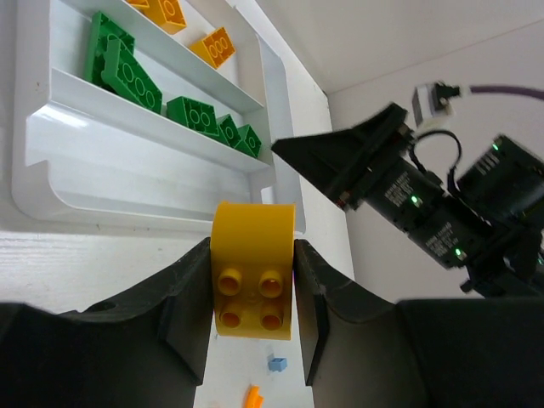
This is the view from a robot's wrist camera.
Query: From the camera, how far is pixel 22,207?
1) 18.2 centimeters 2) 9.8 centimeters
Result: 1
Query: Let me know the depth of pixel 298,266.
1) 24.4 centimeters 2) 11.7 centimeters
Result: 2
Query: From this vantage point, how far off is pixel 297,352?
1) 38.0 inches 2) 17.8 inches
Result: 2
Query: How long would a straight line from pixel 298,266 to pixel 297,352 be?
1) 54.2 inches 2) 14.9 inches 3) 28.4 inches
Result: 2
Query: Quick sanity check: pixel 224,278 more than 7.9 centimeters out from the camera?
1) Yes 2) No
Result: 1
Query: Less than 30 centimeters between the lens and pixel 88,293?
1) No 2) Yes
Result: 2
